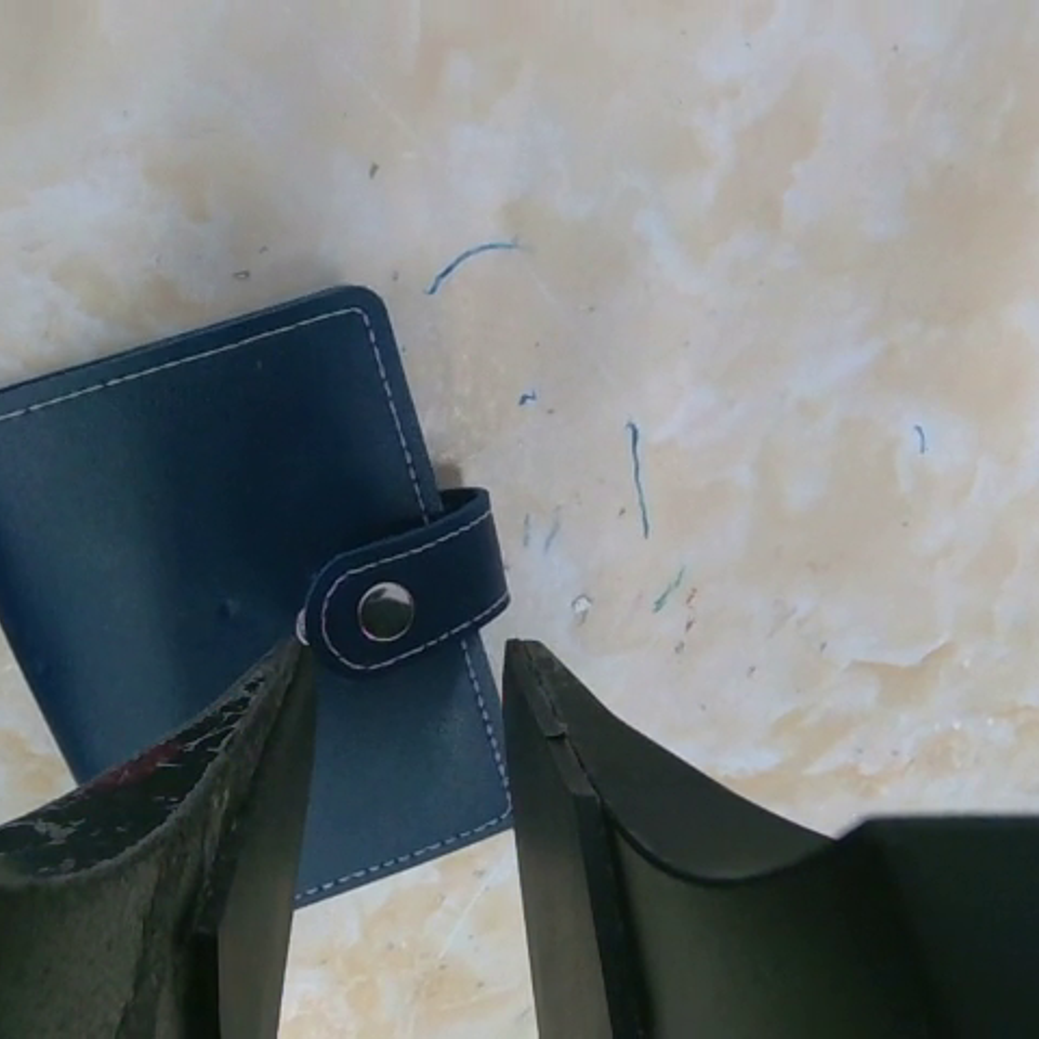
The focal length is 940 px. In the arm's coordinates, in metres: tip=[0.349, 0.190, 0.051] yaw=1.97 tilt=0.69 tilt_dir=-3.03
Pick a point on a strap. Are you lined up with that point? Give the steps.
Strap: pixel (408, 594)
Spot straight below the gripper: (397, 630)
Gap right in the image ≈ 0.002 m
Gap up in the image ≈ 0.006 m
Image right, in the arm's axes = (cos(yaw), sin(yaw)) = (cos(1.97), sin(1.97)) = (-0.389, 0.921)
Image up, in the arm's axes = (-sin(yaw), cos(yaw)) = (-0.921, -0.389)
Move = gap right × image right + gap up × image up = 0.002 × (-0.389, 0.921) + 0.006 × (-0.921, -0.389) = (-0.006, 0.000) m
Target = tip + move = (0.349, 0.190) + (-0.006, 0.000) = (0.343, 0.190) m
Distance to move = √((-0.006)² + 0.000²) = 0.006 m
Lined up (within 0.02 m)? 0.006 < 0.02, so yes
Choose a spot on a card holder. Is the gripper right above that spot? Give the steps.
Card holder: pixel (198, 507)
Spot straight below the gripper: (397, 630)
Gap right in the image ≈ -0.032 m
Gap up in the image ≈ 0.021 m
Image right, in the arm's axes = (cos(yaw), sin(yaw)) = (cos(1.97), sin(1.97)) = (-0.389, 0.921)
Image up, in the arm's axes = (-sin(yaw), cos(yaw)) = (-0.921, -0.389)
Move = gap right × image right + gap up × image up = -0.032 × (-0.389, 0.921) + 0.021 × (-0.921, -0.389) = (-0.007, -0.038) m
Target = tip + move = (0.349, 0.190) + (-0.007, -0.038) = (0.342, 0.152) m
Distance to move = √((-0.007)² + (-0.038)²) = 0.039 m
Lined up (within 0.02 m)? 0.039 ≥ 0.02, so no
